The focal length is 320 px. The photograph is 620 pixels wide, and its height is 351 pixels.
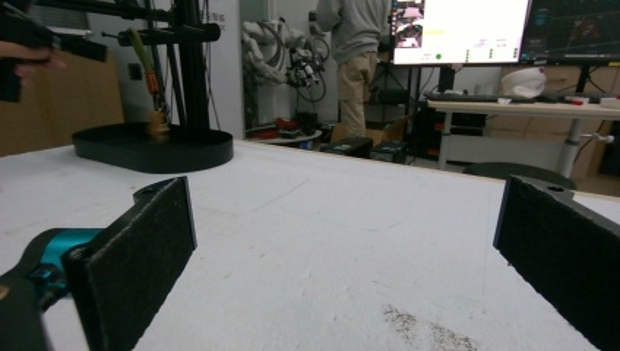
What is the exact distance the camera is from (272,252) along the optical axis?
9.59 inches

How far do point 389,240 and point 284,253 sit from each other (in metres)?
0.09

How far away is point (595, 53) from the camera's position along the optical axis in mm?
1361

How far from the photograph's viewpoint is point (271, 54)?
10.166 feet

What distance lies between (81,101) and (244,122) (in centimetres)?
136.1

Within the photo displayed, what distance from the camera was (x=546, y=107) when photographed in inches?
47.78

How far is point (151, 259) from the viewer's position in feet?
0.23

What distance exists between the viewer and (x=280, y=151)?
540mm

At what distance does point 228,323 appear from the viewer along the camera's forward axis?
175 millimetres

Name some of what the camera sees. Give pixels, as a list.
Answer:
- person [358, 44]

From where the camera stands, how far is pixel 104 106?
1.83 m

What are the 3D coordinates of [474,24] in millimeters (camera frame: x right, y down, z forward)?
(772, -707, 1478)

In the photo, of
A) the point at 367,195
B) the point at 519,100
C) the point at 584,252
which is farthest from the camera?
the point at 519,100

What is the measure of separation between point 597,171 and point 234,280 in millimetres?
2560

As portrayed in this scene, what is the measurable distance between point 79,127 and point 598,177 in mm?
3144

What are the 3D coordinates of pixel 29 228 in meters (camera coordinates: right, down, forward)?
(-0.246, 0.047, 0.277)

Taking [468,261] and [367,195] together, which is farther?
[367,195]

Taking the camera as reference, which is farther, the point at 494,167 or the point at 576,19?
the point at 576,19
